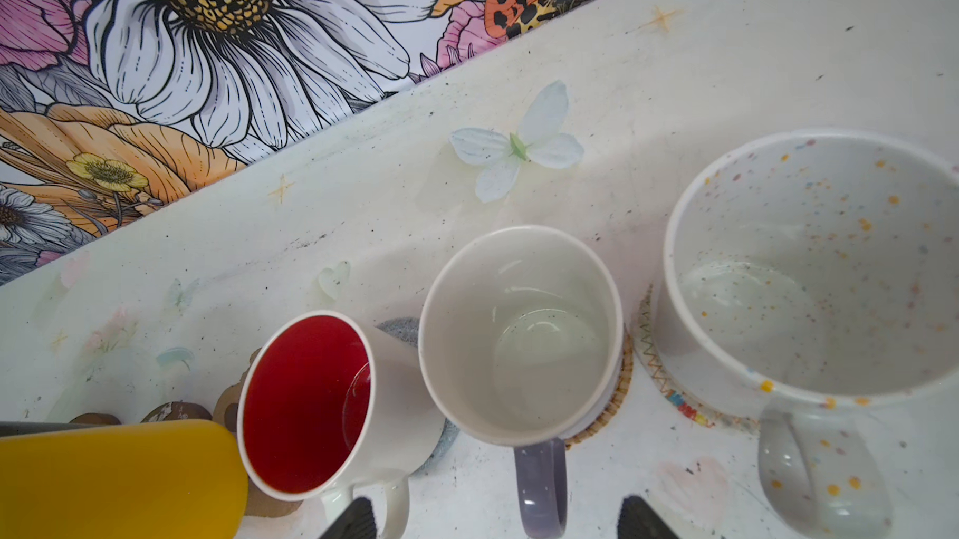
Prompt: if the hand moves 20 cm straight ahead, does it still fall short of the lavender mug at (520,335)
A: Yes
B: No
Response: B

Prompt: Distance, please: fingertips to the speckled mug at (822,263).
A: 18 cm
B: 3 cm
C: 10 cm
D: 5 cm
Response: A

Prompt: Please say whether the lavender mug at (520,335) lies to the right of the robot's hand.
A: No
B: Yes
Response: B

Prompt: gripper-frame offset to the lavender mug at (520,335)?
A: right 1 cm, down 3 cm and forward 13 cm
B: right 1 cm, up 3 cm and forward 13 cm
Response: A

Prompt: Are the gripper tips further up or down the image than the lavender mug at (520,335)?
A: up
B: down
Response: B

